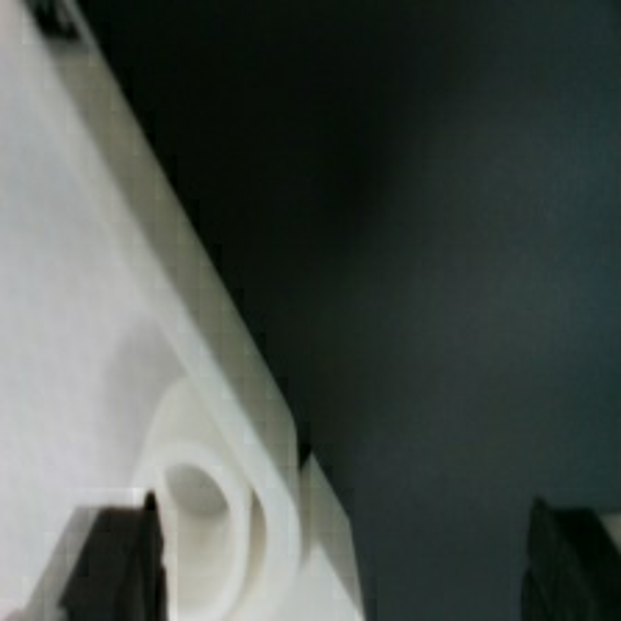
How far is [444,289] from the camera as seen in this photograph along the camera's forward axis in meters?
0.14

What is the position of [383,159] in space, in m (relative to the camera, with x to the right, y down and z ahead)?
(0.021, -0.025, 0.135)

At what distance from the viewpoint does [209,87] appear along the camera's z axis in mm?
127

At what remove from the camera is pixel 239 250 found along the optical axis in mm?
136

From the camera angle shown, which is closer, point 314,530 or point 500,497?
point 314,530

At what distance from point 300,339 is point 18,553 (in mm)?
104

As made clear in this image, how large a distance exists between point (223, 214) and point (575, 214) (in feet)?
0.37

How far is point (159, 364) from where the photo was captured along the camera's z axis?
14.0 cm

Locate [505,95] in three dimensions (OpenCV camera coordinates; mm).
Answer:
(58, -36, 135)

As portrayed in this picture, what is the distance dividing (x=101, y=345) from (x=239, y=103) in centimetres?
6.1

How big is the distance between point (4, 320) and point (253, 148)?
82 mm

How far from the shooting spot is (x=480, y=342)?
14.8 cm

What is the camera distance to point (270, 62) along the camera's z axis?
0.419ft

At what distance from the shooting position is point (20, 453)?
141 mm

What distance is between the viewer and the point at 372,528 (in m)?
0.16

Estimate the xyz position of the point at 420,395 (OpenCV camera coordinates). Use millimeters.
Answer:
(36, 17, 150)

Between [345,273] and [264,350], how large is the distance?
3.0cm

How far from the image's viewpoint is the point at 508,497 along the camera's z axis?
0.16 m

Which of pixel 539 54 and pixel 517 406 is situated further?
pixel 517 406

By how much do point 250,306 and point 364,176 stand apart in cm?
4.3

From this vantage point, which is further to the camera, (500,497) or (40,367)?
(500,497)
